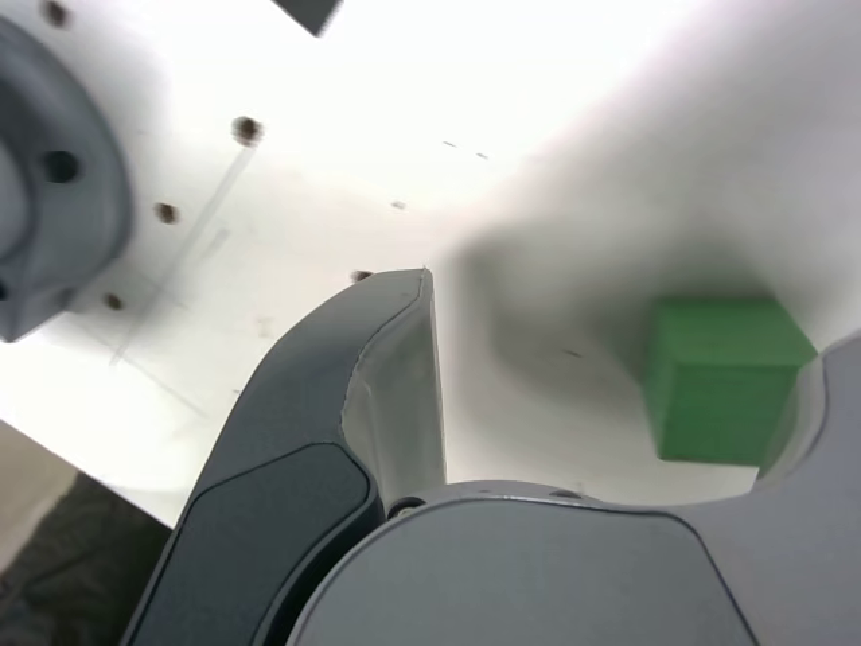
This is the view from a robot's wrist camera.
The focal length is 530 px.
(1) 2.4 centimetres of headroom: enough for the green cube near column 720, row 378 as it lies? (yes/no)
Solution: no
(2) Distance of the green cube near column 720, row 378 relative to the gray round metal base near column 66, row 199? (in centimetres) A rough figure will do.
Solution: 23
